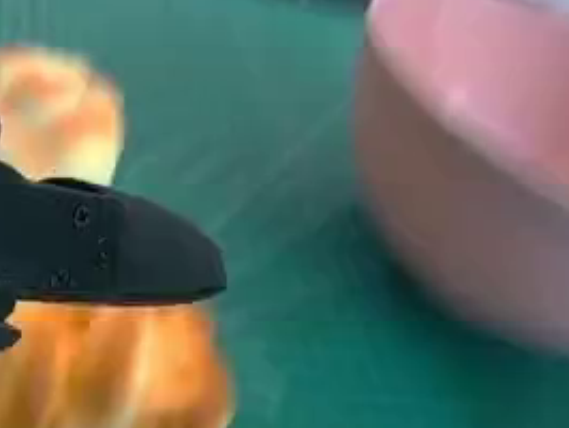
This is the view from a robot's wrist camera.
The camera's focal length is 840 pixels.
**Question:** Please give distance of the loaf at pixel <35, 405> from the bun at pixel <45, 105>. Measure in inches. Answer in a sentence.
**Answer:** distance from the loaf at pixel <35, 405> to the bun at pixel <45, 105> is roughly 5.0 in

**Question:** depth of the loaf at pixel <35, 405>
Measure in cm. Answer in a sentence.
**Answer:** The loaf at pixel <35, 405> lies at roughly 20.7 cm from the camera.

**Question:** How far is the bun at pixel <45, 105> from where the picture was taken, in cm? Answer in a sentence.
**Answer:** In camera coordinates, the bun at pixel <45, 105> has a depth of 29.7 cm.

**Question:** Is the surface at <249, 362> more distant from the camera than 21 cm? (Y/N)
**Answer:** Y.

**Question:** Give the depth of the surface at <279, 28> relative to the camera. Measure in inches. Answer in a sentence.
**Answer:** The distance from the camera to the surface at <279, 28> is 20.5 in.

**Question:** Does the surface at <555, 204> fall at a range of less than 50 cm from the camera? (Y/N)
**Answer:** Y.

